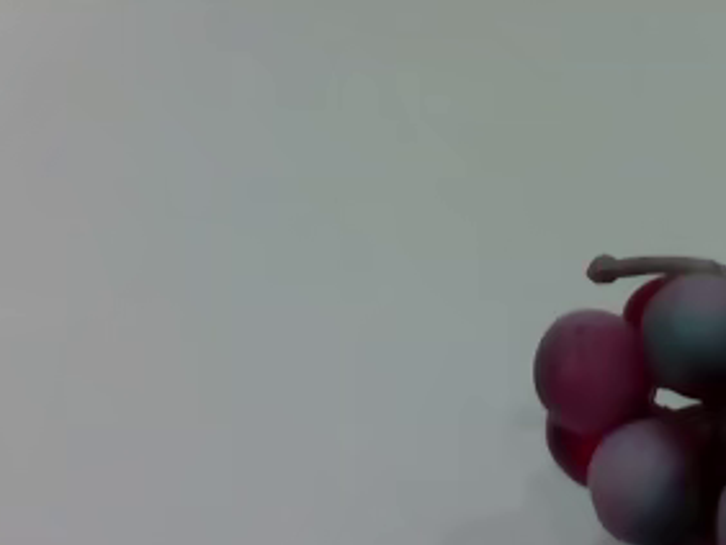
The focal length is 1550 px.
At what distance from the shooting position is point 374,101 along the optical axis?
1.374 ft

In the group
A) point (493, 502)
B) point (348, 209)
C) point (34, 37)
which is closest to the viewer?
point (493, 502)

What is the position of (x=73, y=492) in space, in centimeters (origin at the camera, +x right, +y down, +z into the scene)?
(-5.7, 4.3, 31.5)

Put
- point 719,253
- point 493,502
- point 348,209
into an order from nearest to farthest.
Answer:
point 493,502 → point 719,253 → point 348,209

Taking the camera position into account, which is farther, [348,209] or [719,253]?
[348,209]

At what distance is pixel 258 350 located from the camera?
1.114 feet

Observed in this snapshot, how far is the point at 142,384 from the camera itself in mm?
338

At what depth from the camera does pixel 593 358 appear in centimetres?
24.7

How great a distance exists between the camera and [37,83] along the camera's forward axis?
466 mm

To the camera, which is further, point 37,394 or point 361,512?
point 37,394

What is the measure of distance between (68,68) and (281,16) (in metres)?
0.066

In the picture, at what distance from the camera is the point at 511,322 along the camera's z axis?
13.05 inches

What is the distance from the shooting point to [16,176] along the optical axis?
0.422 meters

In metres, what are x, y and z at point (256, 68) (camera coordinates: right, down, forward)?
(-0.031, -0.059, 0.449)

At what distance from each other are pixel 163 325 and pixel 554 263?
89mm

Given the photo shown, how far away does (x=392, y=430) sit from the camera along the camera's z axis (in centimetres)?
31.1

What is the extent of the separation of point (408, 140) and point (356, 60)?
0.051 metres

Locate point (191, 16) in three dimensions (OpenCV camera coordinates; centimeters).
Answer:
(-5.4, -8.0, 48.5)

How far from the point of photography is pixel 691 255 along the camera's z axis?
338 mm

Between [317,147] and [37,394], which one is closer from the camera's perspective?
[37,394]

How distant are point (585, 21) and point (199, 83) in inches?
4.40

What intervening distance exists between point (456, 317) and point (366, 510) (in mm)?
57

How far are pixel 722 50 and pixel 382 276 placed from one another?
4.78 inches
